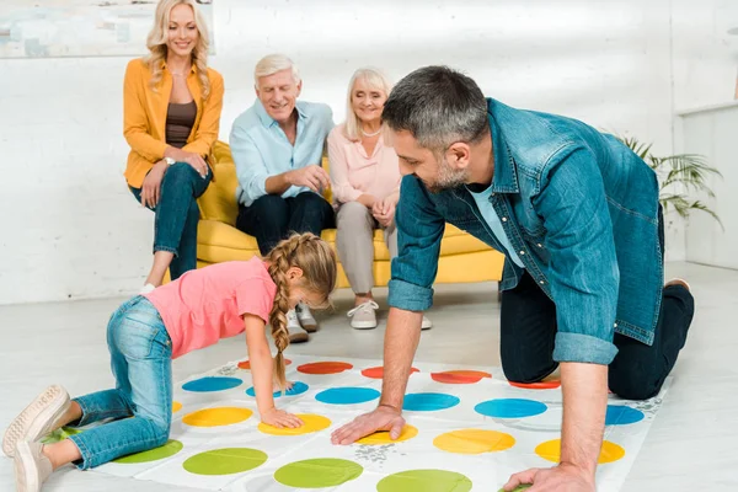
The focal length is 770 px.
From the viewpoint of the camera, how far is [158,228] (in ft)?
9.60

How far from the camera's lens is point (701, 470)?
150cm

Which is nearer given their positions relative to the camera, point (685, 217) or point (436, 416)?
point (436, 416)

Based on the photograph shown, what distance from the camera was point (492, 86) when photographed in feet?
15.6

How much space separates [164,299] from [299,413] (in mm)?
455

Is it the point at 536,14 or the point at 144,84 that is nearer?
the point at 144,84

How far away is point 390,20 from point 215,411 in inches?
127

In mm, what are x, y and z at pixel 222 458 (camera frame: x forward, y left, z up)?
(1650, 315, -455)

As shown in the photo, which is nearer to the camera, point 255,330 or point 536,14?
point 255,330

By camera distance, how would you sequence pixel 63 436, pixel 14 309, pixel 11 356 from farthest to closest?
pixel 14 309, pixel 11 356, pixel 63 436

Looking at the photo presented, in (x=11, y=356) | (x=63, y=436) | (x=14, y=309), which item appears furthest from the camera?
(x=14, y=309)

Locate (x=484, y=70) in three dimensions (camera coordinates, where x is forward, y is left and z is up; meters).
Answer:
(4.74, -0.71, 1.08)

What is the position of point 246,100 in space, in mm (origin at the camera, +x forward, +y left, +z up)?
(4574, 727, 866)

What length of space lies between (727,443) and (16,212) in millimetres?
3988

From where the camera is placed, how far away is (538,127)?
1402mm

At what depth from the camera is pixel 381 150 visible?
3.34 meters

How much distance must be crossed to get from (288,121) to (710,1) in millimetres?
2930

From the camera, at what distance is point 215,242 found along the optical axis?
3178 mm

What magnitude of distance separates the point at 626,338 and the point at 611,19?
3.44m

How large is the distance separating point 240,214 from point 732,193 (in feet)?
9.06

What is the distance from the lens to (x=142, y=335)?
5.65ft

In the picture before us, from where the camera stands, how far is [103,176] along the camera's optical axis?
4480 mm

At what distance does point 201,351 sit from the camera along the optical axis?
110 inches
